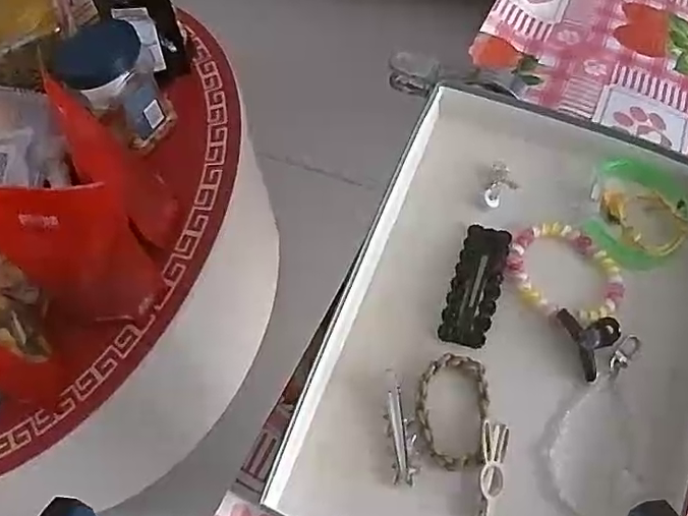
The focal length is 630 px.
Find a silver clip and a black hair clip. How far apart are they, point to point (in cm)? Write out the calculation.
Silver clip: at (401, 428), depth ≈ 33.0 cm
Black hair clip: at (480, 268), depth ≈ 36.3 cm
Offset in the image plane ≈ 10.1 cm
Depth offset = 36.3 − 33.0 = 3.3 cm
Total distance = √(offset in the image plane² + depth offset²) = √(10.1² + 3.3²) = 10.6 cm
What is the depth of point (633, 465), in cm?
31.9
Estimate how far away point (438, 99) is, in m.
0.40
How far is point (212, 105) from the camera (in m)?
0.70
